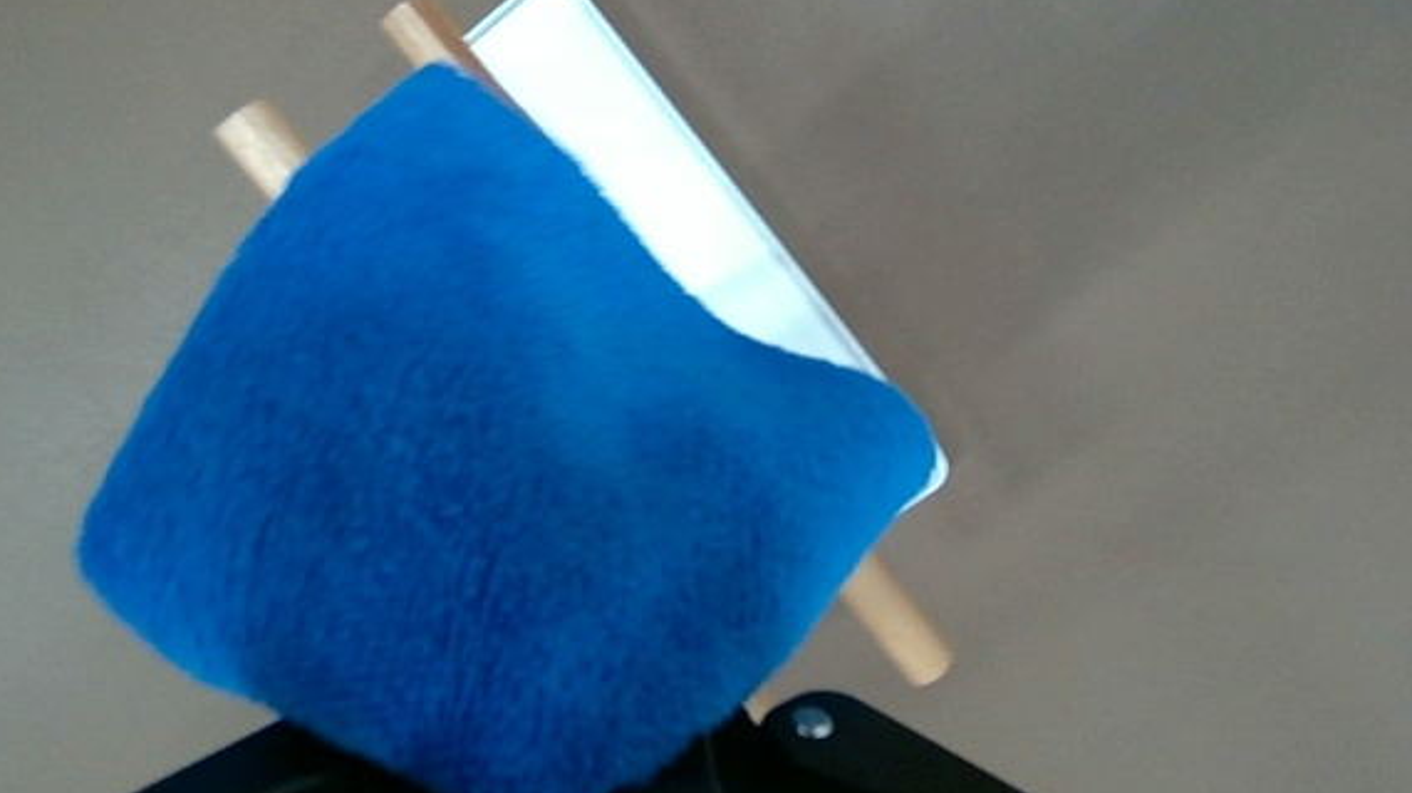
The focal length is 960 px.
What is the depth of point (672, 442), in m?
0.110
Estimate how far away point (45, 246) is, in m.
0.379
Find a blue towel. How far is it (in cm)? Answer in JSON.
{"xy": [454, 494], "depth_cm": 10.3}
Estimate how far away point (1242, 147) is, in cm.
33.8
